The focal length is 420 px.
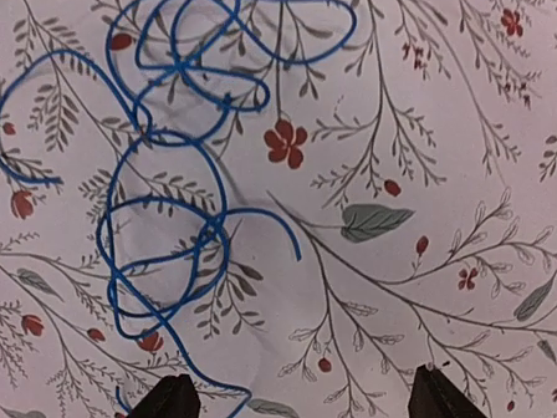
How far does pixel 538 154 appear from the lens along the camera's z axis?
0.183m

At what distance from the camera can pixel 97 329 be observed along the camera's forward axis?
6.81 inches

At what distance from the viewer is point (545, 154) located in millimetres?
184

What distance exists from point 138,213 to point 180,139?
0.035 metres

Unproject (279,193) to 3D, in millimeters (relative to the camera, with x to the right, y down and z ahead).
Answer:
(0, -6, 171)

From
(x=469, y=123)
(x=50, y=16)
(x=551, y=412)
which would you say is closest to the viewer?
(x=50, y=16)

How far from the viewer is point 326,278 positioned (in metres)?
0.181

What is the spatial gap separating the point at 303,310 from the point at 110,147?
0.107 metres

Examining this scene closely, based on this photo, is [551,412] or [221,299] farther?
[551,412]

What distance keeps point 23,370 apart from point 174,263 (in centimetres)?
10.1

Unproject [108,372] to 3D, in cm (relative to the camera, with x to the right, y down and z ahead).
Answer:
(-7.9, 7.7, 17.8)

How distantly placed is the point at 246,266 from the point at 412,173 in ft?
0.266

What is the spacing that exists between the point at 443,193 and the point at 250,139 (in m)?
0.089

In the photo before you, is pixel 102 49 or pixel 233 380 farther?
pixel 233 380

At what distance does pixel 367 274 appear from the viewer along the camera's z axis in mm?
183

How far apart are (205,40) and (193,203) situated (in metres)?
0.065

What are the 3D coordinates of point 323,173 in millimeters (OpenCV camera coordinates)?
(19, -14, 172)

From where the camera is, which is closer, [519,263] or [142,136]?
[142,136]

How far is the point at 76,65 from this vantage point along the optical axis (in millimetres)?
152

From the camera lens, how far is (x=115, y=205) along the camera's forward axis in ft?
0.539

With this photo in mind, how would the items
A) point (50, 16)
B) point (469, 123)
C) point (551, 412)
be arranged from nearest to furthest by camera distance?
1. point (50, 16)
2. point (469, 123)
3. point (551, 412)

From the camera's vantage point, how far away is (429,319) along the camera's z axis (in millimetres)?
191

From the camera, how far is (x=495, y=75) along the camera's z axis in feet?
0.567
